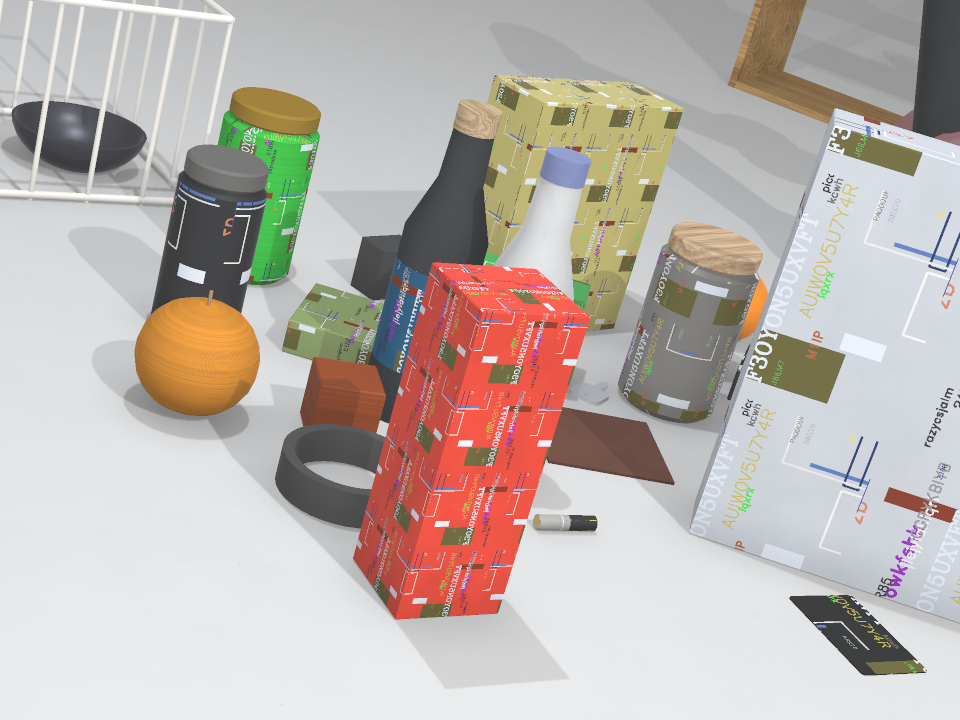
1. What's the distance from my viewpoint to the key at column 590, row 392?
That's 133.0 cm.
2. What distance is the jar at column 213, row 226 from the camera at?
The jar at column 213, row 226 sits about 118.8 cm away.
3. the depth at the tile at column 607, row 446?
Its depth is about 124.9 cm.
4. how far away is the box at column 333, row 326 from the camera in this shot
Close to 125.5 cm.
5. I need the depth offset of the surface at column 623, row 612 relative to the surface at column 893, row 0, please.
-291.7 cm, approximately.
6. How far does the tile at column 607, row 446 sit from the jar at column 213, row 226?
33.0 cm or so.
